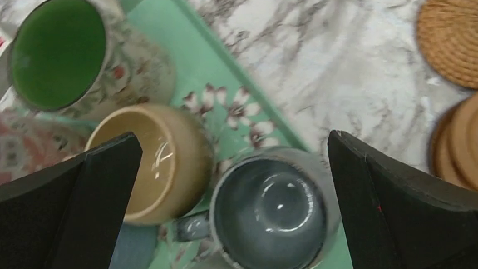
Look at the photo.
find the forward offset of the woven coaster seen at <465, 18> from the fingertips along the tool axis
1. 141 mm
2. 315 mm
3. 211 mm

1

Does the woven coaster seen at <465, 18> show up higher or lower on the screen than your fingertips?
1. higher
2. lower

1

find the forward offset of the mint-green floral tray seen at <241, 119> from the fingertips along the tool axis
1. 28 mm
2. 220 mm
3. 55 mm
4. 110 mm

4

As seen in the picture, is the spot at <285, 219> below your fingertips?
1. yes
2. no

1

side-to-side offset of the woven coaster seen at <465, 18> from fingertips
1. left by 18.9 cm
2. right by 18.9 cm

2

